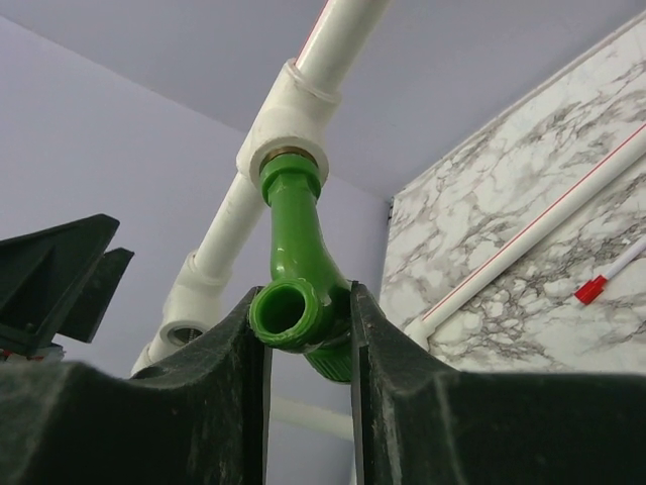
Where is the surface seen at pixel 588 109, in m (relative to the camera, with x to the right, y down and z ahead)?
(0.349, -0.180, 0.519)

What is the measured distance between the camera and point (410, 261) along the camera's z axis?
0.760 meters

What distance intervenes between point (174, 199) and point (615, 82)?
701mm

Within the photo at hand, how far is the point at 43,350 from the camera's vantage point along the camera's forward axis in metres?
0.200

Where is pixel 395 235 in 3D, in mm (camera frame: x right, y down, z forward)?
(148, -20, 851)

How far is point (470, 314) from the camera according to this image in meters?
0.565

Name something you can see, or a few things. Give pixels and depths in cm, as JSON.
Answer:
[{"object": "green faucet", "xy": [293, 243], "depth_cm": 13.9}, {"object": "red pen", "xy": [604, 282], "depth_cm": 40.8}]

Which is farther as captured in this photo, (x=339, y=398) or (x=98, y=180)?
(x=339, y=398)

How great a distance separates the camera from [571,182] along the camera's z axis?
0.498 m

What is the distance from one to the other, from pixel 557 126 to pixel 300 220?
0.554 meters

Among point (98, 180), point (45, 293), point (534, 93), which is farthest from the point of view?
point (98, 180)

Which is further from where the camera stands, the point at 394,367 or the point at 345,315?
the point at 345,315

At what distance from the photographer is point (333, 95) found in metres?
0.191

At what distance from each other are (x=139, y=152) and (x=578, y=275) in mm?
722

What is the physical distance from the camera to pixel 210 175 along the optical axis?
30.84 inches

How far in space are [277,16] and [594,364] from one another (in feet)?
2.057

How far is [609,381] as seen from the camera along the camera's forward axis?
1.29 inches

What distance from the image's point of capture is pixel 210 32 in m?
0.657
